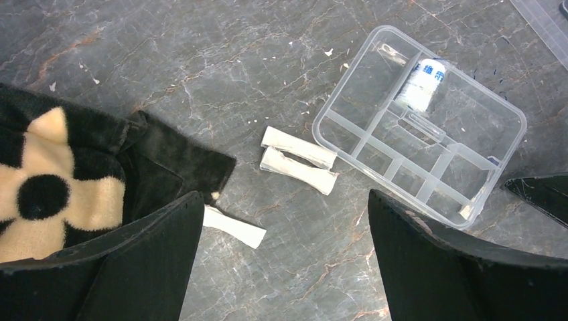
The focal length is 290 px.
Query: Measure the sideways offset of the small white paper strip at x=276, y=163 from the jaws. A rough figure will do.
Result: Left 0.01 meters.
Query: How far is the small white paper strip at x=276, y=163 beyond where the jaws currently end, along the gripper axis?
(A) 0.18 meters
(B) 0.12 meters
(C) 0.28 meters
Result: (B)
